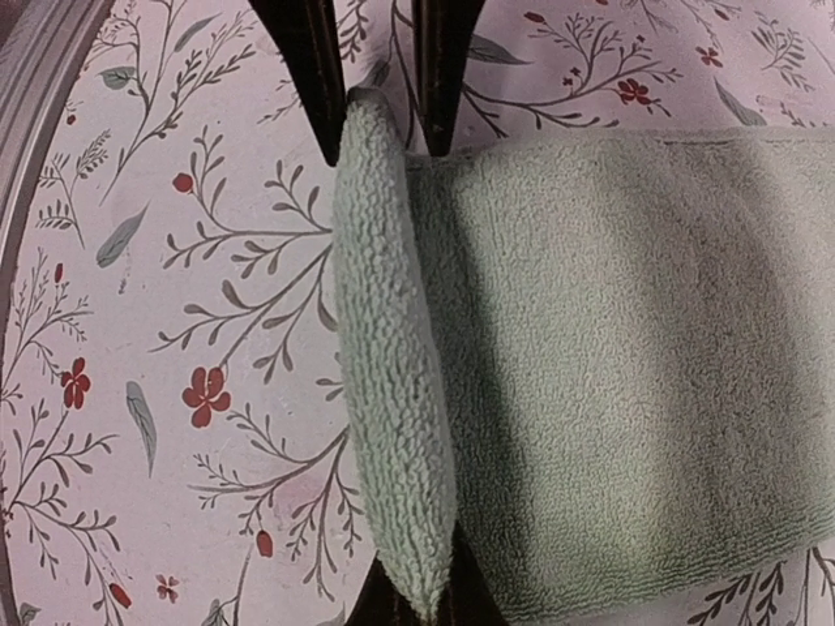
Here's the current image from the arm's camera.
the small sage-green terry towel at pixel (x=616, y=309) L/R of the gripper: Right.
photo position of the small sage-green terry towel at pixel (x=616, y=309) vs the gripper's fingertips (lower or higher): Higher.
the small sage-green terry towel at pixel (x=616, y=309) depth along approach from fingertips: 0.039 m.
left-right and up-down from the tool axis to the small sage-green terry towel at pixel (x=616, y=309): Right by 0.052 m, up by 0.039 m.
